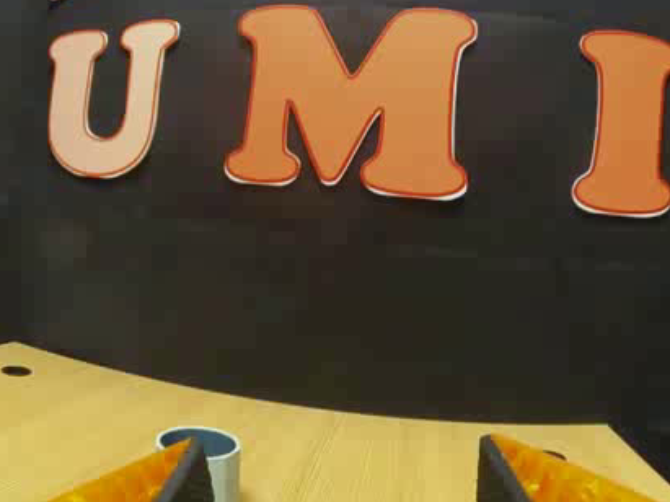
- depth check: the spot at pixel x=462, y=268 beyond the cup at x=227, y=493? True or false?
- True.
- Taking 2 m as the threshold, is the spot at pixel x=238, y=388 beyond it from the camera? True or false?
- False.
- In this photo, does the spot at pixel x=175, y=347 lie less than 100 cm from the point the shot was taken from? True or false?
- True.
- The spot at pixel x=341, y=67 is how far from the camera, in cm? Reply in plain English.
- The spot at pixel x=341, y=67 has a depth from the camera of 70.9 cm.
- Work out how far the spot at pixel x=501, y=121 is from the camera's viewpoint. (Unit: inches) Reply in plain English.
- The depth of the spot at pixel x=501, y=121 is 26.8 in.
